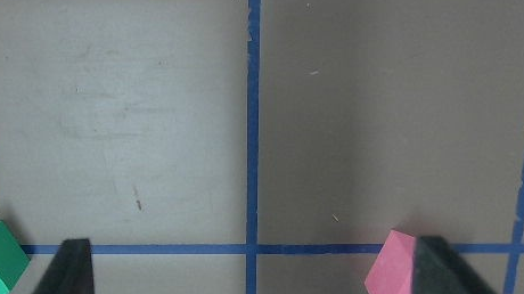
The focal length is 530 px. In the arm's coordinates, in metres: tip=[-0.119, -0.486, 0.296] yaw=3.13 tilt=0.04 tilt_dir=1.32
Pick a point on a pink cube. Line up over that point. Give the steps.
Pink cube: at (390, 276)
Where the gripper would land: (238, 79)
Offset right in the picture ≈ 0.127 m
Offset up in the picture ≈ -0.164 m
Picture right, in the arm's axes = (cos(yaw), sin(yaw)) = (cos(3.13), sin(3.13)) = (-1.000, 0.012)
Picture up, in the arm's axes = (-sin(yaw), cos(yaw)) = (-0.012, -1.000)
Move = offset right * picture right + offset up * picture up = 0.127 * (-1.000, 0.012) + (-0.164) * (-0.012, -1.000) = (-0.125, 0.166) m
Target = tip + move = (-0.119, -0.486) + (-0.125, 0.166) = (-0.244, -0.320) m
Distance to move = sqrt((-0.125)^2 + 0.166^2) = 0.208 m
Lined up already (within 0.02 m)? 0.208 >= 0.02, so no
